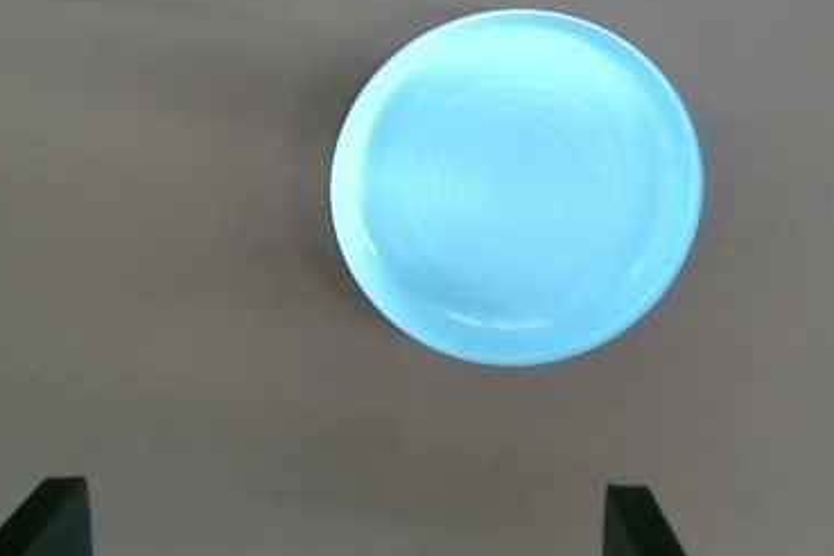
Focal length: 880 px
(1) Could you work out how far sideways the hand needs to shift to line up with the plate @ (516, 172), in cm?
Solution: right: 6.6
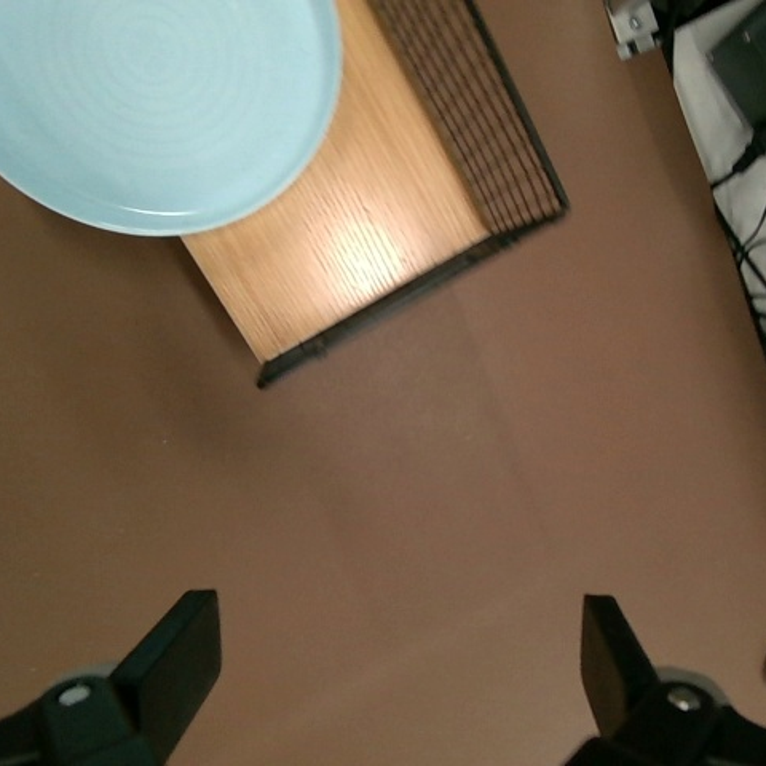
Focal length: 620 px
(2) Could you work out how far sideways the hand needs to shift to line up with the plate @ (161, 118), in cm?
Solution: left: 14.2
